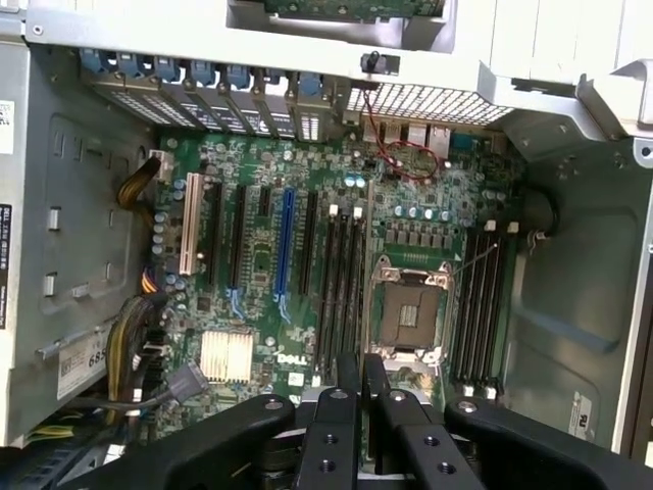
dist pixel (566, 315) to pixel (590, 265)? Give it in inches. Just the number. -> 1.7
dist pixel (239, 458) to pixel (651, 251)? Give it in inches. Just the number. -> 9.4
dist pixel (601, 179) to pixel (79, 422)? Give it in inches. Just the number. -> 15.9
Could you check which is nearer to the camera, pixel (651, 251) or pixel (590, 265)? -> pixel (651, 251)
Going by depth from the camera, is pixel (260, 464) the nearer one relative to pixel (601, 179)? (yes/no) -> yes
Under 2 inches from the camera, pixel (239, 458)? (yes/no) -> no
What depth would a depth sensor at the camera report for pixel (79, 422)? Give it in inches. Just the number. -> 11.6
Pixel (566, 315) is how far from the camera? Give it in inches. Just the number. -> 11.4
